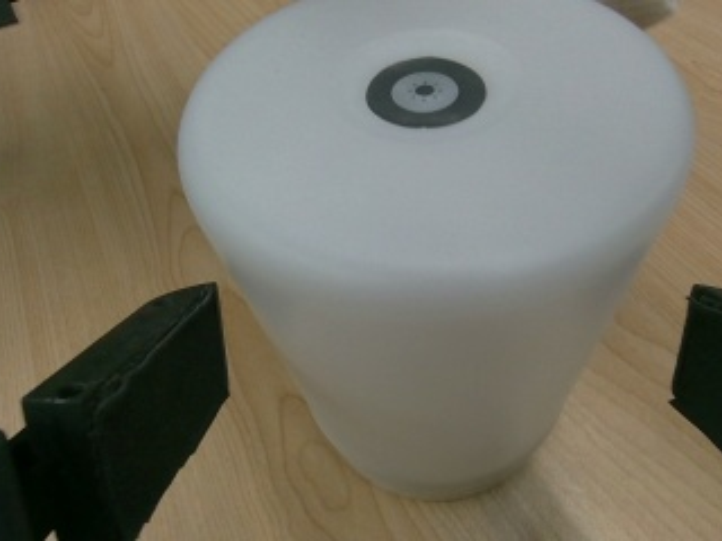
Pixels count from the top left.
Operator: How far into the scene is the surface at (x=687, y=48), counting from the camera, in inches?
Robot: 10.5 in.
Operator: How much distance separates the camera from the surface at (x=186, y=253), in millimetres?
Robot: 228 mm.
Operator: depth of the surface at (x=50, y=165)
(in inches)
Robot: 11.0 in.
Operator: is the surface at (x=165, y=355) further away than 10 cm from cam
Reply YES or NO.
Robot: NO.
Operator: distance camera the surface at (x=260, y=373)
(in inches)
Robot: 7.4 in.
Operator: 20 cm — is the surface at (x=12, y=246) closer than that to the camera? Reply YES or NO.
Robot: NO.
